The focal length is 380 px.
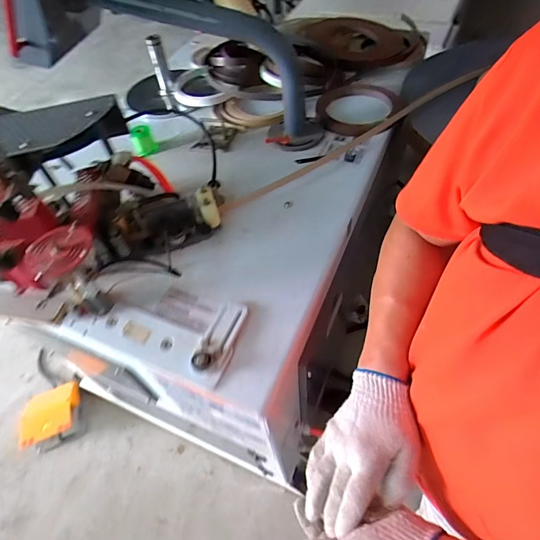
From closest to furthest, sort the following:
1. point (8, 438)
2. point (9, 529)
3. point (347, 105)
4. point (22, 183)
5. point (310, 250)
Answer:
point (22, 183)
point (310, 250)
point (347, 105)
point (9, 529)
point (8, 438)

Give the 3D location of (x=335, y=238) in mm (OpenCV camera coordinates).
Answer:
(151, -73, 862)

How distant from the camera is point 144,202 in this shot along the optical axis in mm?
848

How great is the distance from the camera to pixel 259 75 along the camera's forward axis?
1172mm

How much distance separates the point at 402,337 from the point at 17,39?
101.8 cm

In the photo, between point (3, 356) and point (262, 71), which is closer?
point (262, 71)

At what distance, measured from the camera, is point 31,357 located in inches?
66.88

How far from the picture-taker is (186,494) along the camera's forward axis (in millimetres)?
1284

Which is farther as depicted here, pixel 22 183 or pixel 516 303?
pixel 22 183

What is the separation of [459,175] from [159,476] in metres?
1.415

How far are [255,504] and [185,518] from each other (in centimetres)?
23.6

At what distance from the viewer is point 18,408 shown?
1526 mm

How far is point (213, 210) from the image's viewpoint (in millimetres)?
823

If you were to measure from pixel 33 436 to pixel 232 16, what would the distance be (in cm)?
146.9

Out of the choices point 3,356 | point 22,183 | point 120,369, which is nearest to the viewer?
point 22,183

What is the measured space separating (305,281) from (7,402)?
1476 millimetres

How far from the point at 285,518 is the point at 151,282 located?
943 mm

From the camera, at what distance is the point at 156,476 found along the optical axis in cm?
133.7

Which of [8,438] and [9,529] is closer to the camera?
[9,529]

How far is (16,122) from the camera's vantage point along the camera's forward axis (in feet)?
2.773

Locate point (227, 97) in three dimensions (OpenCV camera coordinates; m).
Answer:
(-0.131, -0.532, 1.163)

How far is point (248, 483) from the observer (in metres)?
1.292

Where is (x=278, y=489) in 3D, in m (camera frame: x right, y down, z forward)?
(0.028, 0.737, 1.265)
